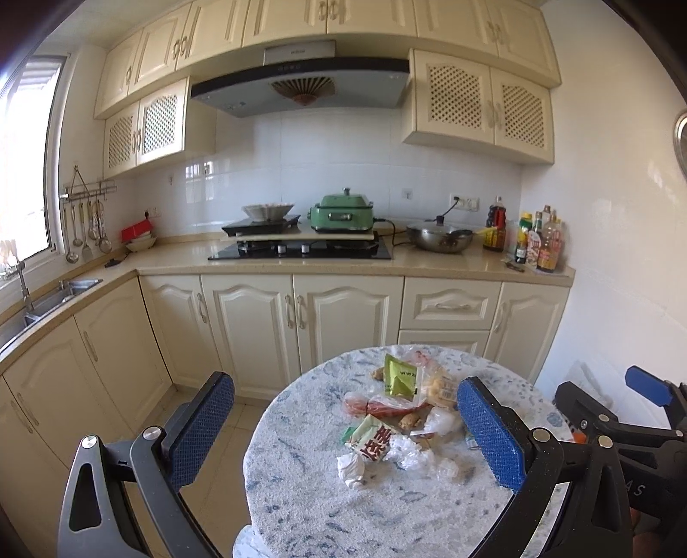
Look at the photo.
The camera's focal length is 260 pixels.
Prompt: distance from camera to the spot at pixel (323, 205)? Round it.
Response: about 98cm

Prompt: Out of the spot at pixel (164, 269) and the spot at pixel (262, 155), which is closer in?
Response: the spot at pixel (164, 269)

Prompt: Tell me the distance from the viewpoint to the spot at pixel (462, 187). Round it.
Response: about 130cm

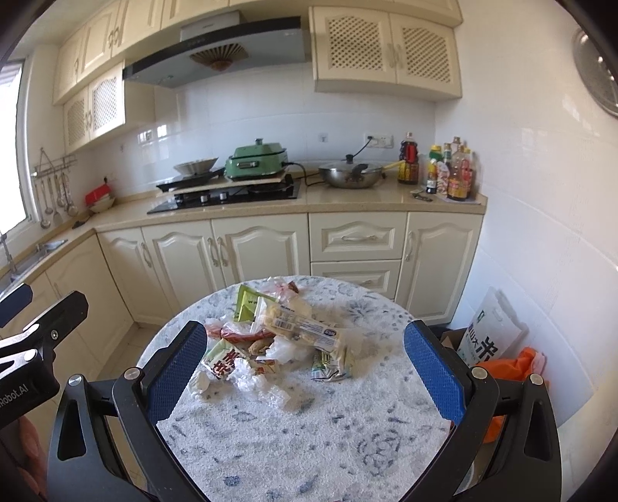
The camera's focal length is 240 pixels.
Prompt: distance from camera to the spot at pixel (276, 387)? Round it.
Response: about 30cm

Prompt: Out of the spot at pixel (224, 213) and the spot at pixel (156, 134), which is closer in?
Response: the spot at pixel (224, 213)

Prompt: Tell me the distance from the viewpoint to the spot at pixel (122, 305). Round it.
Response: about 119cm

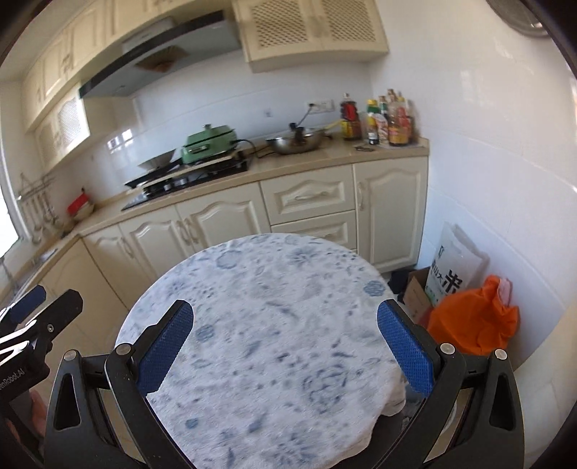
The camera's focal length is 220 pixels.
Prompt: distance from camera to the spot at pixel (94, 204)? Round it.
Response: about 143cm

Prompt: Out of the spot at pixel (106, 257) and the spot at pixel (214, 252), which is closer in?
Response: the spot at pixel (214, 252)

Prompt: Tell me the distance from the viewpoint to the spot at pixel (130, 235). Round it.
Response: about 100cm

